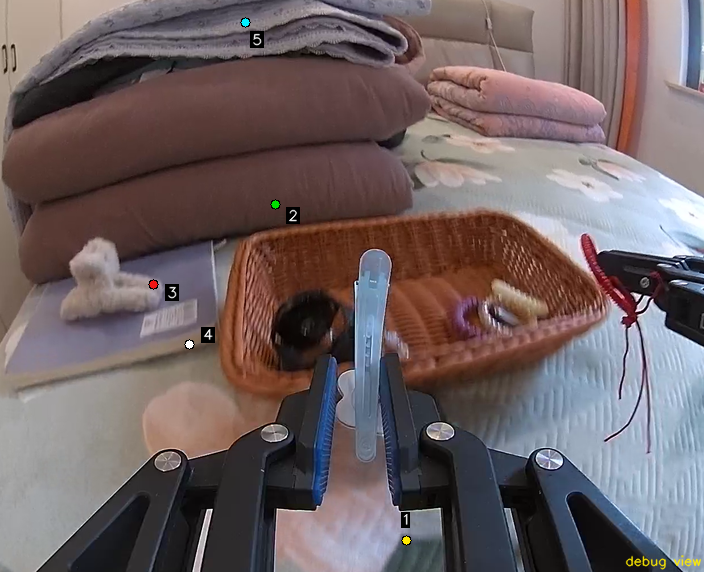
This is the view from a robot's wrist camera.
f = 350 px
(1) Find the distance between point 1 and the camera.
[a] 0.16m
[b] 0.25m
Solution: [a] 0.16m
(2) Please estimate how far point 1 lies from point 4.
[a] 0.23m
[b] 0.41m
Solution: [a] 0.23m
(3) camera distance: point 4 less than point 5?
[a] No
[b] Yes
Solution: [b] Yes
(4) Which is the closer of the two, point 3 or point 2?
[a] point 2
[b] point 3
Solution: [b] point 3
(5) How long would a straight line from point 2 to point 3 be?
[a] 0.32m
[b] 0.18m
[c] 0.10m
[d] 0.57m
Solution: [b] 0.18m
